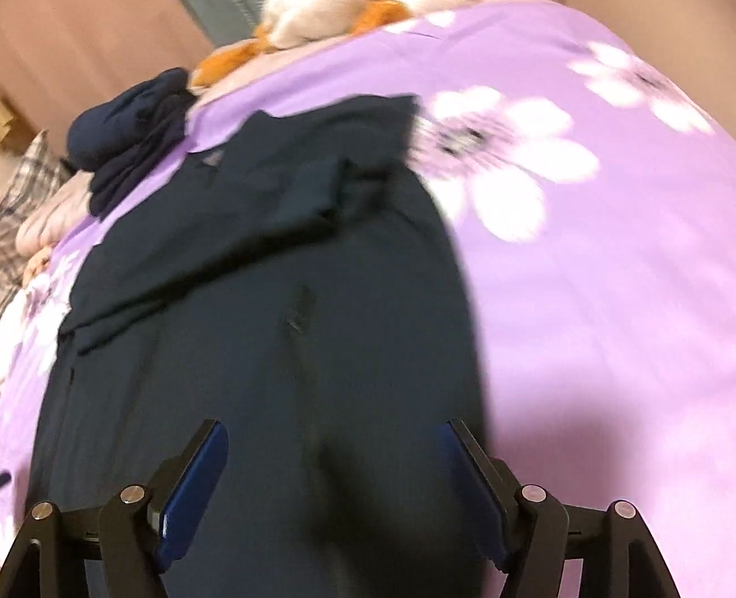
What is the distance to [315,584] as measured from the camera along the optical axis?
0.376ft

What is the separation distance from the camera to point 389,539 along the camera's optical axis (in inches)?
4.91

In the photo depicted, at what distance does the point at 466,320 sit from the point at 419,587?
13.6 centimetres

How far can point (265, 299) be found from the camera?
0.225 meters

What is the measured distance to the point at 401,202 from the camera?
0.813 ft

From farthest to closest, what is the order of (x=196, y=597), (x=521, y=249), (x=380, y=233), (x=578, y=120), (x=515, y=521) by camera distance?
(x=578, y=120) → (x=380, y=233) → (x=521, y=249) → (x=196, y=597) → (x=515, y=521)

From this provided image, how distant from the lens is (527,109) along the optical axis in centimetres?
30.4

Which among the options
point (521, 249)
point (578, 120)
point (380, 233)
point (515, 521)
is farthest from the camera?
point (578, 120)

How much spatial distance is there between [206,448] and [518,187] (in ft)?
0.858

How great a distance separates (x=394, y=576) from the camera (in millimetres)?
114

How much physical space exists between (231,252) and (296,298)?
0.091 meters

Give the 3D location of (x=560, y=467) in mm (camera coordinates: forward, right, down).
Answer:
(129, 92, 74)

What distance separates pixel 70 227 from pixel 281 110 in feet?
2.165

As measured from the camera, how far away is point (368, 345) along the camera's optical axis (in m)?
0.187

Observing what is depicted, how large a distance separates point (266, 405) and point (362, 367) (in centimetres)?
5.8

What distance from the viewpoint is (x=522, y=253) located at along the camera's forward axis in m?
0.205

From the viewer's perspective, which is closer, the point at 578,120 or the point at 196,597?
the point at 196,597

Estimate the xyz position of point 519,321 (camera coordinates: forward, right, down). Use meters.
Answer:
(0.180, 0.085, 0.011)

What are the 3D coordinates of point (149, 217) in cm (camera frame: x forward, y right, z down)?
(43.4, -31.9, -13.0)

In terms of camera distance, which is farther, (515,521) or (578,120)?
(578,120)

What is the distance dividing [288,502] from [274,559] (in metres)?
0.030

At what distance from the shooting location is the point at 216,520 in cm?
14.3

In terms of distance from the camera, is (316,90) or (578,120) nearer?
(578,120)
